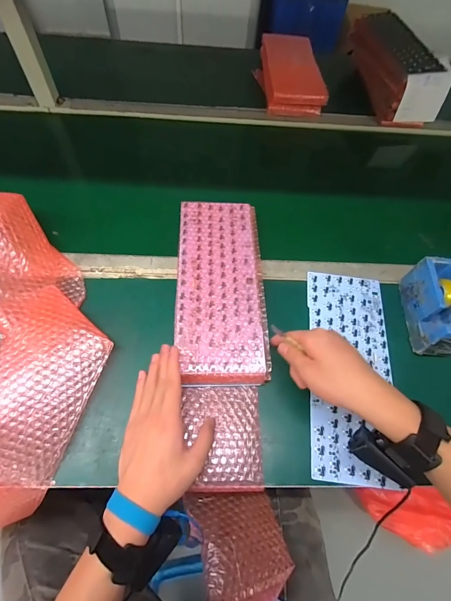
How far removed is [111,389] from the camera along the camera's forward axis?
438 mm

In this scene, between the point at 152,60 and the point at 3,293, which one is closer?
the point at 3,293

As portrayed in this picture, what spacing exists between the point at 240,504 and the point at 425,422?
0.28 meters

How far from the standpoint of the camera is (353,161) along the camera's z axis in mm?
858

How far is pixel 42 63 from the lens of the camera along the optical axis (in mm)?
656

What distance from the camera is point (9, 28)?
590 millimetres

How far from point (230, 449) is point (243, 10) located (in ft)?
7.11

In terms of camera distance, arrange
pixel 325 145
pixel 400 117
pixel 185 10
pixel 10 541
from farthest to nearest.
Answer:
pixel 185 10
pixel 325 145
pixel 400 117
pixel 10 541

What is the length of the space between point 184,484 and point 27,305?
32.1 centimetres

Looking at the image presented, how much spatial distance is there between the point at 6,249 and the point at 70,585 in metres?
0.42

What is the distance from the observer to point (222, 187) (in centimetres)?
96.4

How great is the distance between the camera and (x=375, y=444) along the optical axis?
341mm

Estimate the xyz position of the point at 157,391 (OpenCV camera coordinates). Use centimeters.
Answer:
(-8.6, 11.5, 40.3)

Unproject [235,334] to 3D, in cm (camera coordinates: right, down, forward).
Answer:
(1.4, 4.8, 45.3)

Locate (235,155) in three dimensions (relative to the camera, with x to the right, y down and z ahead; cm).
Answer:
(2.9, -41.9, 92.1)

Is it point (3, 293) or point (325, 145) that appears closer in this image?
point (3, 293)

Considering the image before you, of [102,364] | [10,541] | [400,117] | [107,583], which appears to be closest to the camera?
[107,583]

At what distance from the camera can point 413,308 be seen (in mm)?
493

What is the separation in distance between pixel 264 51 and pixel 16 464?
3.217ft

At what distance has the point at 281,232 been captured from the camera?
1.01 meters

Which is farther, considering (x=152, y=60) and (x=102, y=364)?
(x=152, y=60)

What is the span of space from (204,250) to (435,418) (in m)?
0.38

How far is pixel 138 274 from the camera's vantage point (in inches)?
20.65
